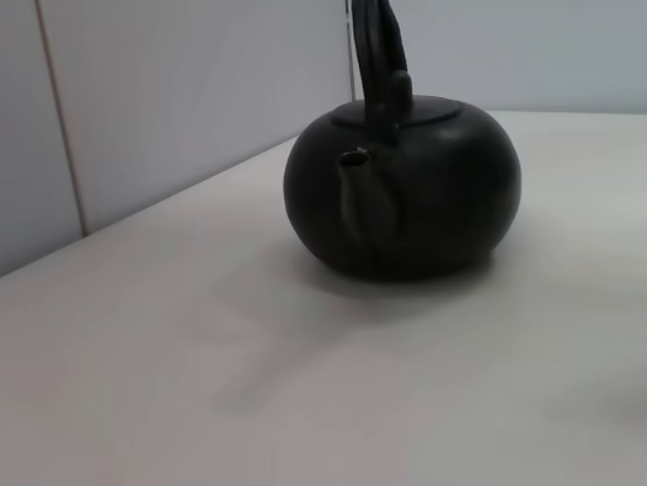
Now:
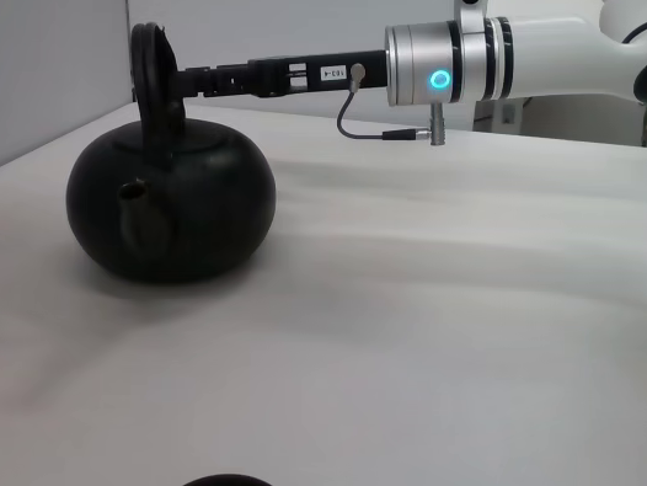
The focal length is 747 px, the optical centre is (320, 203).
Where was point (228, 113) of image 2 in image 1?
hidden
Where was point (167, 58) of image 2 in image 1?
[391, 26]
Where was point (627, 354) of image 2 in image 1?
out of view
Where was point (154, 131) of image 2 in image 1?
[377, 98]
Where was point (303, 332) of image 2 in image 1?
[567, 339]
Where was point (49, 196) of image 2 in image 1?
[269, 198]
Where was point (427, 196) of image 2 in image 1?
out of view
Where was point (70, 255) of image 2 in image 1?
[289, 252]
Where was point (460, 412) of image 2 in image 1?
out of view
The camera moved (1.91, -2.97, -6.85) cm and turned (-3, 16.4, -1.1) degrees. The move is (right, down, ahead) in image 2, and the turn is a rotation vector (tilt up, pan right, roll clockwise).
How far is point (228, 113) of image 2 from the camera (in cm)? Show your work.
Same point in image 1: hidden, so can't triangulate
Depth by eye ≈ 84.8 cm
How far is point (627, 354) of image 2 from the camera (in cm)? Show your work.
Same point in image 1: out of view, so can't triangulate
Depth by eye ≈ 41.2 cm
